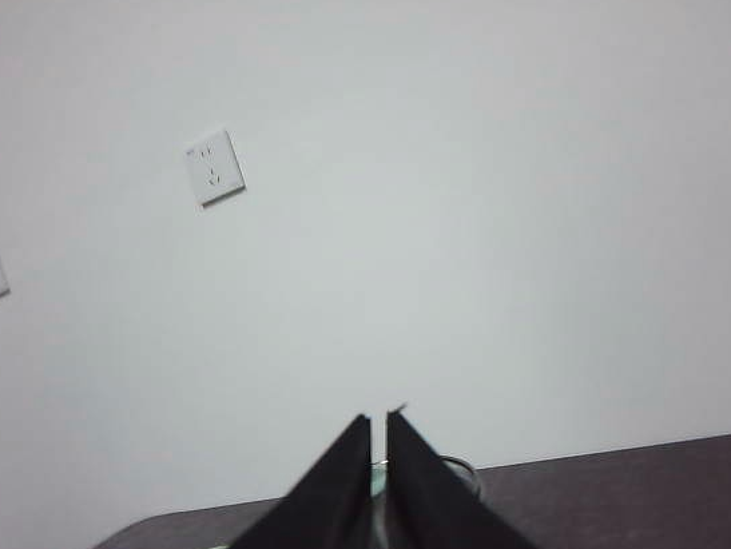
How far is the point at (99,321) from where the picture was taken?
1079 mm or so.
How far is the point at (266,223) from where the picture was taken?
926 mm or so.
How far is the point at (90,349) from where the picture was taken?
1094 mm or so.
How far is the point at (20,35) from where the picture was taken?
1090 mm or so.
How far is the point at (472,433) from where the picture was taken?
823 mm or so.
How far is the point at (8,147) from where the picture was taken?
1128 mm or so.
